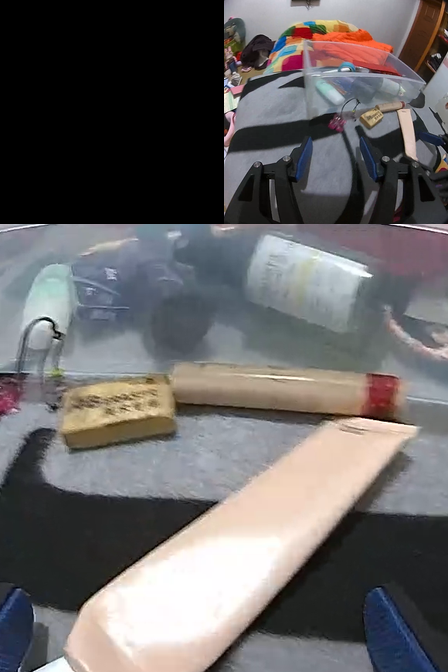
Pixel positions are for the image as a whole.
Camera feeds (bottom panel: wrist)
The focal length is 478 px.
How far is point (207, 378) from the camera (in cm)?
16.5
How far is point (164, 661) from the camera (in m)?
0.10
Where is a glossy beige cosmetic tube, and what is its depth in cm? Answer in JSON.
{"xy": [245, 557], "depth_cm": 11.7}
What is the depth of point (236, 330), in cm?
16.0
